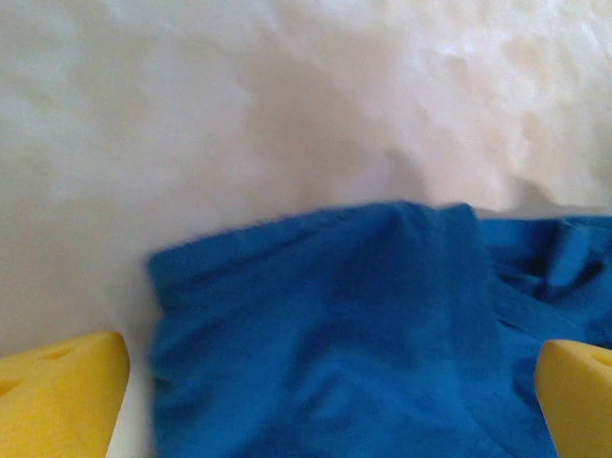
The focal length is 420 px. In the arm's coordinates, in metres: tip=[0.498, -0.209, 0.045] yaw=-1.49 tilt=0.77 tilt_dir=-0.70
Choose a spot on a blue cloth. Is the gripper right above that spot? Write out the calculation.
Blue cloth: pixel (380, 330)
Spot straight below the gripper: (299, 344)
Offset right in the image: about 0.019 m
Offset up in the image: about 0.002 m
Image right, in the arm's axes = (cos(yaw), sin(yaw)) = (cos(-1.49), sin(-1.49)) = (0.081, -0.997)
Image up, in the arm's axes = (-sin(yaw), cos(yaw)) = (0.997, 0.081)
Move = offset right * image right + offset up * image up = 0.019 * (0.081, -0.997) + 0.002 * (0.997, 0.081) = (0.004, -0.019) m
New position = tip + move = (0.498, -0.209) + (0.004, -0.019) = (0.502, -0.228) m
Length of the move = sqrt(0.004^2 + (-0.019)^2) = 0.019 m
Lined up (within 0.02 m)? 0.019 < 0.02, so yes
